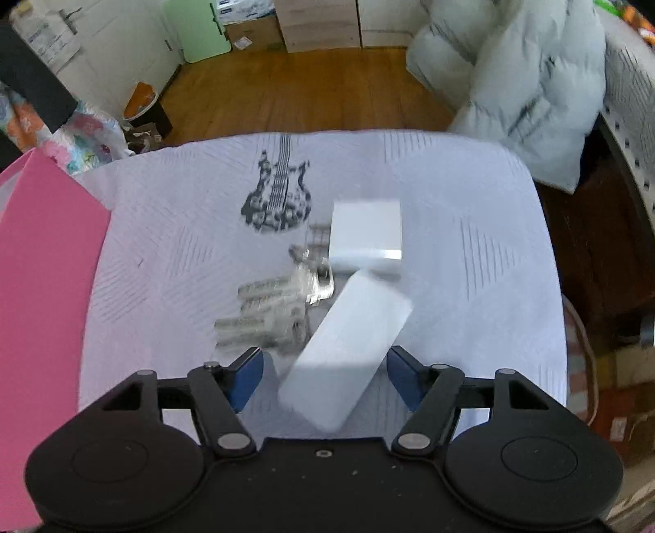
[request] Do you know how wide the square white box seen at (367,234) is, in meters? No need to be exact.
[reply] I'd put it at 0.04 m.
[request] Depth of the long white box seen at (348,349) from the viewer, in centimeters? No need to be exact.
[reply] Maybe 14 cm.
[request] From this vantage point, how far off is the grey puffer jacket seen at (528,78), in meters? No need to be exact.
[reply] The grey puffer jacket seen at (528,78) sits about 0.36 m away.
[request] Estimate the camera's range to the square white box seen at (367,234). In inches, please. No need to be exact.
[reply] Estimated at 6 in.
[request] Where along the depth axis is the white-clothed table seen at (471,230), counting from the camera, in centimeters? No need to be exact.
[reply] Somewhere near 18 cm.
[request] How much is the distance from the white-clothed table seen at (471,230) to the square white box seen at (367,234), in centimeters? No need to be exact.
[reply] 7 cm or so.
